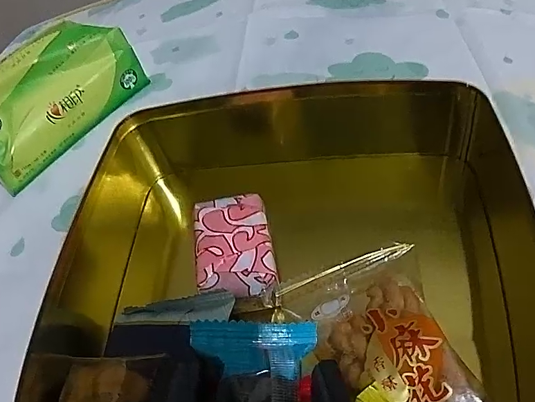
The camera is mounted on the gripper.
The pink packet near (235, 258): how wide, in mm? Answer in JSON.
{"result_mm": 31}
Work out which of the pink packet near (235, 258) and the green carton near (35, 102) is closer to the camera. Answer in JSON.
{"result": "pink packet"}
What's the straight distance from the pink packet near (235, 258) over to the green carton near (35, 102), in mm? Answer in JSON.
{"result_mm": 196}
